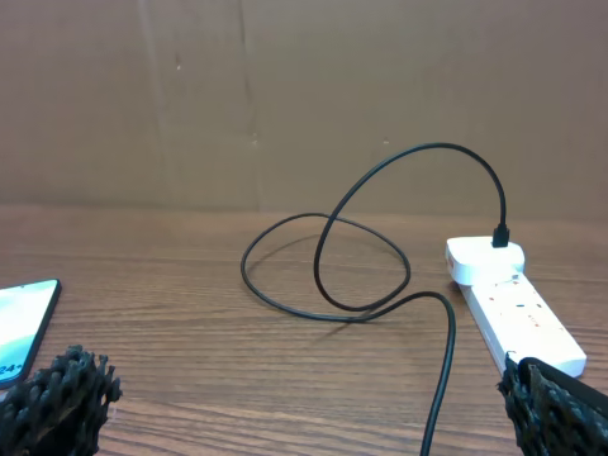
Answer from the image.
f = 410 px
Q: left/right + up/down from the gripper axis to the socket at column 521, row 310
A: right: 18.4 centimetres and down: 15.0 centimetres
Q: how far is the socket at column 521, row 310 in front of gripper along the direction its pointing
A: 23.1 centimetres
